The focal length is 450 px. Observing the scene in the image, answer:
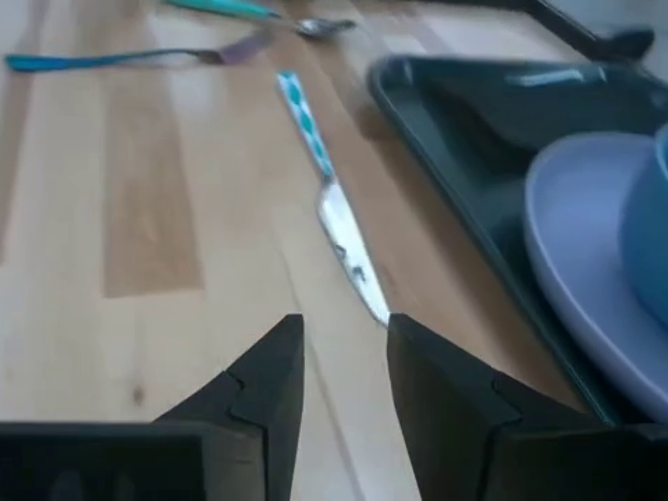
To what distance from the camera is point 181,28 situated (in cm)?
38.8

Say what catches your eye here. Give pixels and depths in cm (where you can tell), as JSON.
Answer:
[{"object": "teal-handled spoon", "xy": [262, 13]}, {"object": "fork", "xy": [66, 63], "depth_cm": 31.0}]

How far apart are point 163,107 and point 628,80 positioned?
1.494 ft

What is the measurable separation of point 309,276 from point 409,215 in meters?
0.086

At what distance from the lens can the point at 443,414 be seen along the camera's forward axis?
0.075 m

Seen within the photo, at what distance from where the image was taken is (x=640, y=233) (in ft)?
0.764

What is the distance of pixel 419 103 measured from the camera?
0.379 meters

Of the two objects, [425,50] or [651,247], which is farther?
[425,50]

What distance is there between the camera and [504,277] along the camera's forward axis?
0.783 feet

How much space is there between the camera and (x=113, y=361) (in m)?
0.177

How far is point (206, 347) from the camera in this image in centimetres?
19.2

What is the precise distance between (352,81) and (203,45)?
0.130 meters

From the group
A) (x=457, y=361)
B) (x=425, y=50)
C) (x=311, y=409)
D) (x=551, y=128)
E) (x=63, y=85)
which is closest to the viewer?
(x=457, y=361)

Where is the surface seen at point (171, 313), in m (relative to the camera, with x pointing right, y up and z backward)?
(-0.073, -0.028, -0.198)

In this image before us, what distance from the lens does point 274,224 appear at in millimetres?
252

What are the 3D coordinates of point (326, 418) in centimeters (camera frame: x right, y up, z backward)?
(-0.3, -6.8, -18.3)

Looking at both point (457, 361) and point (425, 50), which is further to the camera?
point (425, 50)

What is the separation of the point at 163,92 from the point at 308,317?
0.207m
